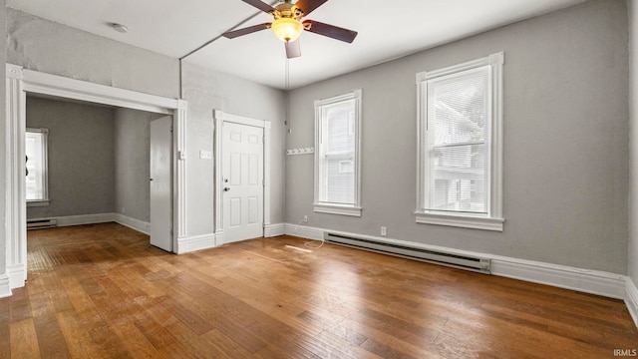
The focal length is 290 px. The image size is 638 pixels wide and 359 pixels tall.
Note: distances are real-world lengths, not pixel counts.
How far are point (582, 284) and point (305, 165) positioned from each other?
416 cm

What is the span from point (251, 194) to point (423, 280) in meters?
3.35

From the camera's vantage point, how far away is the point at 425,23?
3.30m

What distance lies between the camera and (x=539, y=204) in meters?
3.13

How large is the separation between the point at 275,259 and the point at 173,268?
1283 millimetres

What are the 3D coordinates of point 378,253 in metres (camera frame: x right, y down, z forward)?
(0.89, 1.11, 4.37)

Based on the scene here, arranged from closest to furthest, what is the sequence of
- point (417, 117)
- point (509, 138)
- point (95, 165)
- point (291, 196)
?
point (509, 138) → point (417, 117) → point (291, 196) → point (95, 165)

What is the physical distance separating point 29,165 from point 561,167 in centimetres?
971

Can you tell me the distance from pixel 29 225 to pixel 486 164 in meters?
8.88

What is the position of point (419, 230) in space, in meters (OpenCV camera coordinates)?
(1.39, 0.71, 4.05)

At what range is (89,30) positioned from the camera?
138 inches

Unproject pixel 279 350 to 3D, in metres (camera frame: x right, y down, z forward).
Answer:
(-0.26, 1.12, 1.91)

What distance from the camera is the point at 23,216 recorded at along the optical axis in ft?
10.2

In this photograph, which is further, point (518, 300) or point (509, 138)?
point (509, 138)

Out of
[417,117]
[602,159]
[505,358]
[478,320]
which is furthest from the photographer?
[417,117]

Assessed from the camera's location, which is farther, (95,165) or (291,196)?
(95,165)

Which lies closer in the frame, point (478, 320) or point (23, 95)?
point (478, 320)

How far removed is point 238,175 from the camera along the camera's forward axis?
519 cm

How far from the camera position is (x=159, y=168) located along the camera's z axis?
473 centimetres

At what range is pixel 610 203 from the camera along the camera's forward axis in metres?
2.77

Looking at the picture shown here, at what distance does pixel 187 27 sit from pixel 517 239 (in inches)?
177

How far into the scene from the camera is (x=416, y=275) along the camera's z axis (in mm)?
3379

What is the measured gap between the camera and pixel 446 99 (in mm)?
3867
